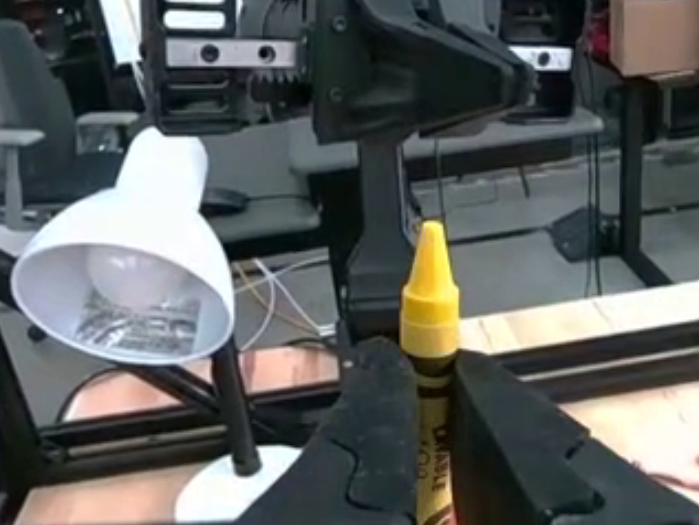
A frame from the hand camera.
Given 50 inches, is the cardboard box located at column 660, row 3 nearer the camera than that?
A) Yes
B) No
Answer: B
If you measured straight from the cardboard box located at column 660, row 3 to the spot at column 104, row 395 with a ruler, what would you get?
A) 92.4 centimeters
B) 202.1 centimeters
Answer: B
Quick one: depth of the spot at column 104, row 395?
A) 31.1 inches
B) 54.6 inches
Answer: A
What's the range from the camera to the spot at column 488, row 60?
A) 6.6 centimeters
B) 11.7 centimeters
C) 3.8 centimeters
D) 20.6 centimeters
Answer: D
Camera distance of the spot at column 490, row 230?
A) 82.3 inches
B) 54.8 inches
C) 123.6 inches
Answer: C
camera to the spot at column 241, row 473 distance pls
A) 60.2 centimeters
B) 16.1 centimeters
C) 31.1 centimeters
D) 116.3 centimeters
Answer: A
